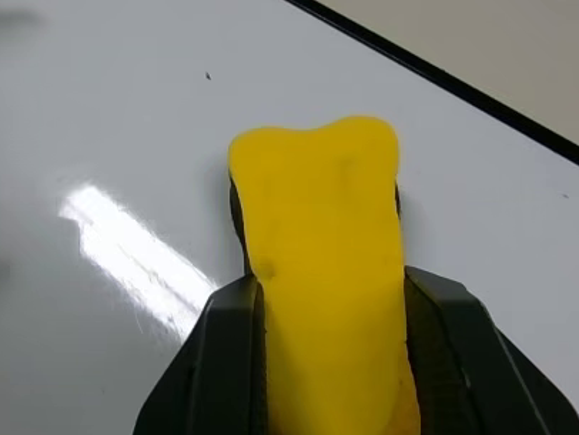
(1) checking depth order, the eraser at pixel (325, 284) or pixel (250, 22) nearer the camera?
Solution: the eraser at pixel (325, 284)
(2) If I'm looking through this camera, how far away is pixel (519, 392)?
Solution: 0.068 metres
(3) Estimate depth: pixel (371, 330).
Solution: 0.094 metres
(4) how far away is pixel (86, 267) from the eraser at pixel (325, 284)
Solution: 0.058 metres
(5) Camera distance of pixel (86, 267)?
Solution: 0.124 metres
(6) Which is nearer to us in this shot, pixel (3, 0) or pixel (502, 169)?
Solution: pixel (502, 169)
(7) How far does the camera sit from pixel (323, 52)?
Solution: 0.146 metres
